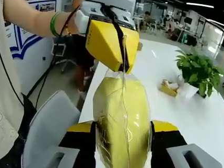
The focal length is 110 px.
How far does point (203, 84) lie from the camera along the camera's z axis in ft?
1.613

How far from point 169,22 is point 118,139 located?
617.2 centimetres

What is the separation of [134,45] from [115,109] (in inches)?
2.22

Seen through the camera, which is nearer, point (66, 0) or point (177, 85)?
point (177, 85)

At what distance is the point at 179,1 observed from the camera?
363.4 cm

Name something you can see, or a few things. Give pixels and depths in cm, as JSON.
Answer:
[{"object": "bagged yellow block", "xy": [122, 125], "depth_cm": 7.6}]

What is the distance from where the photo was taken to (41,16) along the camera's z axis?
23.7cm

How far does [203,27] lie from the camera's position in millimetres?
3668

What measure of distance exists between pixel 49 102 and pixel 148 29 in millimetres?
5583

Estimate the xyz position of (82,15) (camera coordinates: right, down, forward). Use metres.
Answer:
(-0.035, -0.076, 0.104)

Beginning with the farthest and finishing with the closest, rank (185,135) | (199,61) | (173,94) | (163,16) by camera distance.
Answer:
(163,16) > (173,94) > (199,61) > (185,135)

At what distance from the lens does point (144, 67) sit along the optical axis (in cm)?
94.2

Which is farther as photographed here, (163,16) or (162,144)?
(163,16)

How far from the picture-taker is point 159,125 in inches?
3.43

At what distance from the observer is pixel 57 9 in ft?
5.446

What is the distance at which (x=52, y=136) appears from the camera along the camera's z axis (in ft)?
1.198

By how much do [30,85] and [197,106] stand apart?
7.226 feet

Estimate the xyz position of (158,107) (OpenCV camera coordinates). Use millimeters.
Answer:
(271, 143, 602)
